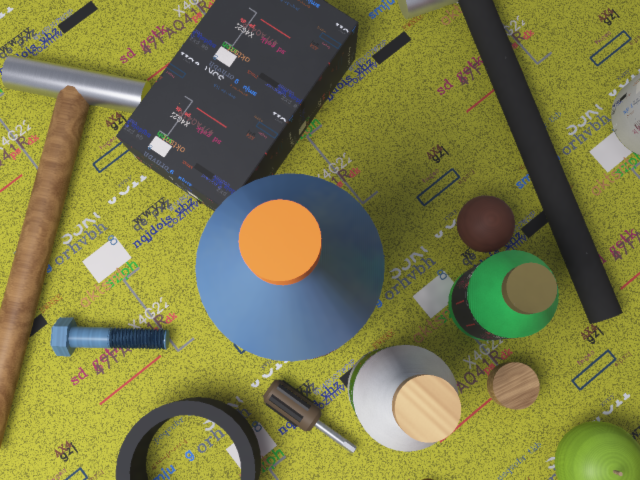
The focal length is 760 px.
Tell me if the bottle seen at (x=287, y=257) is farther away than the screwdriver seen at (x=300, y=411). (yes/no)
no

Which of these is closer to the viewer: the bolt seen at (x=103, y=337) or the spot at (x=444, y=373)?
spot at (x=444, y=373)

how far away is the bottle seen at (x=287, y=257) from the ball seen at (x=485, y=223)
Give it in centimeters. Leave out the unit.
30.4

